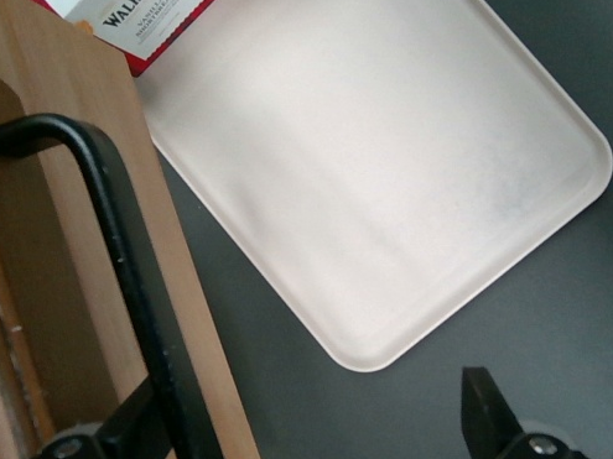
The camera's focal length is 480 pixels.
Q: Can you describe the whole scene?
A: A large off-white tray with rounded corners lies on a dark grey surface. On the left is a light wooden object with a black handle in front of it, and a red and white package with printed text is partly visible at the top. Black gripper parts show along the bottom edge.
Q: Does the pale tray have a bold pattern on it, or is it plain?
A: It is plain, with only some faint smudges and shading.
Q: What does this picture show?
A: It shows a pale tray on a dark grey surface, next to a wooden object with a black handle and part of a red and white package.
Q: Camera distance of pixel 562,300?
A: About 14.0 inches.
